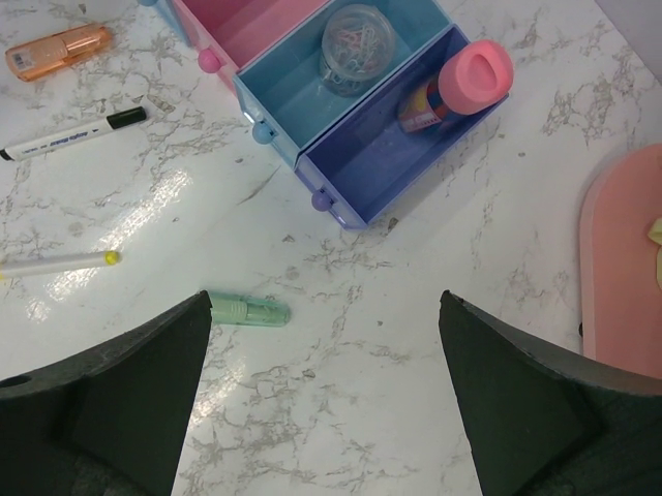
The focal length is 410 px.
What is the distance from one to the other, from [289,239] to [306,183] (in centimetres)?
5.4

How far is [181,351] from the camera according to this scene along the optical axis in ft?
0.397

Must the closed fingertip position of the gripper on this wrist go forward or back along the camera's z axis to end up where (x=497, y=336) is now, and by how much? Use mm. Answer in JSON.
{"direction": "back", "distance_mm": 47}

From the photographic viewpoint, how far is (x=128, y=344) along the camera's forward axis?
9.8cm

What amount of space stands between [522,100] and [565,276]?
7.25 inches

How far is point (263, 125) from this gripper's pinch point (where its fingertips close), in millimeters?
224

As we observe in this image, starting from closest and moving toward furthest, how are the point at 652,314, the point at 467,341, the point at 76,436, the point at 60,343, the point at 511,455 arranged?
the point at 76,436 → the point at 511,455 → the point at 467,341 → the point at 60,343 → the point at 652,314

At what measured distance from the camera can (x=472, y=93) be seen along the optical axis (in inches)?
10.50

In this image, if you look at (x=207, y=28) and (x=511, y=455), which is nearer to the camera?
(x=511, y=455)

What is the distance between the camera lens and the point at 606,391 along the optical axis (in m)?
0.063

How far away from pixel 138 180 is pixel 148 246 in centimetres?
6.0

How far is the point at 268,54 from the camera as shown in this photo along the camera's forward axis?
0.998 ft

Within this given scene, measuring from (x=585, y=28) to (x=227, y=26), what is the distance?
0.364m

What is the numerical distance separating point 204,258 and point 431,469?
0.300 meters

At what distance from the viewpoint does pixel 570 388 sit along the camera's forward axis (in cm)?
7.1

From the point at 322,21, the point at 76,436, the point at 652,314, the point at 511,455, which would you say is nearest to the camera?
the point at 76,436

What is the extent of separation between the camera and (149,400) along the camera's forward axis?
3.93 inches

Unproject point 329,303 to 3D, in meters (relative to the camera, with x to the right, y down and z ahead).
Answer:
(0.000, 0.051, 0.382)

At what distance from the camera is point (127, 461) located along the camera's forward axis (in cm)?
8.9

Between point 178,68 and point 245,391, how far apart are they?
30.1 cm

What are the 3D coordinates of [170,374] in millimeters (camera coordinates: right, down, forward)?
(-44, 35, 112)

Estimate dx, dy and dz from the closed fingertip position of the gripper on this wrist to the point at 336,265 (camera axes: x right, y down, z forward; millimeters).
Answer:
(9, -5, 234)

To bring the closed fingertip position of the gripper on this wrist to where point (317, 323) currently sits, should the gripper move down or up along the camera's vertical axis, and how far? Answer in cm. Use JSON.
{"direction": "down", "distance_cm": 5.0}

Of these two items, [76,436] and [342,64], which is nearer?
[76,436]

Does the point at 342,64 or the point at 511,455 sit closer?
the point at 511,455

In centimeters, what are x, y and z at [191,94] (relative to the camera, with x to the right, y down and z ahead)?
(-12.5, -14.1, 36.7)

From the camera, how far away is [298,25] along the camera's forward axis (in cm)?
30.7
